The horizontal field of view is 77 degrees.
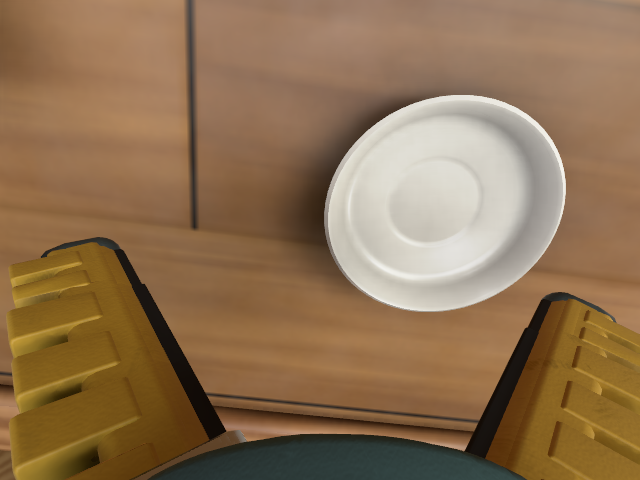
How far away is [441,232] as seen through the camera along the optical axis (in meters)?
0.21

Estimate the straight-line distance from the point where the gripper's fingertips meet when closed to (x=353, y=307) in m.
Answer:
0.13

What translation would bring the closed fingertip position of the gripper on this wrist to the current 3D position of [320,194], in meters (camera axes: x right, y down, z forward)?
(-0.003, -0.044, 0.093)

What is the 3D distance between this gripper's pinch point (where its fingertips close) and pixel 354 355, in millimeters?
159

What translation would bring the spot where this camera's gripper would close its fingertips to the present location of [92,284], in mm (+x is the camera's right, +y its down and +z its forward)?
(-52, -11, -30)

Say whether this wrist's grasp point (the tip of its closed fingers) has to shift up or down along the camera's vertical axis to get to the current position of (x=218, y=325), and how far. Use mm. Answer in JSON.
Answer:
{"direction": "down", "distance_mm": 34}

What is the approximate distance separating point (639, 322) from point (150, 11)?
315mm

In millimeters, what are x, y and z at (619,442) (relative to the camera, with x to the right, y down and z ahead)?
(51, 35, 69)

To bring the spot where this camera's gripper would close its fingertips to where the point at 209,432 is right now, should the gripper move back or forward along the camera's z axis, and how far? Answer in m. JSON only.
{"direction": "back", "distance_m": 0.054}

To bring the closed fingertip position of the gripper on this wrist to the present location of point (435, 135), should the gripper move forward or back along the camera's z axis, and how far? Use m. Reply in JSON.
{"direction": "forward", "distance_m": 0.068}

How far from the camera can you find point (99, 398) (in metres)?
0.06

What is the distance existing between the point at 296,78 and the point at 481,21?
8.2cm

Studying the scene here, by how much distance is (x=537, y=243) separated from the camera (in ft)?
0.64

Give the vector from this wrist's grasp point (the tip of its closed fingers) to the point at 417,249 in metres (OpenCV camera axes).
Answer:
(0.049, -0.015, 0.099)

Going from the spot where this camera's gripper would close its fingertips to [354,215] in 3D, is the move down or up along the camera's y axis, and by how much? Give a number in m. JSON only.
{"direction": "up", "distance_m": 0.033}

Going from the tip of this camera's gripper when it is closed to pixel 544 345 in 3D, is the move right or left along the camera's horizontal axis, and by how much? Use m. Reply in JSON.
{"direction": "right", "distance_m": 0.047}

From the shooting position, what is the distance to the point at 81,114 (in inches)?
7.56

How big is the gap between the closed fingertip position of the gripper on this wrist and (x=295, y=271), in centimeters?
11.8

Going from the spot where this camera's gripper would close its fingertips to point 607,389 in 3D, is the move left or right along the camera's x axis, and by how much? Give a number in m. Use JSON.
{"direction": "right", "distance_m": 0.054}

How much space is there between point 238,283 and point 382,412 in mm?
145
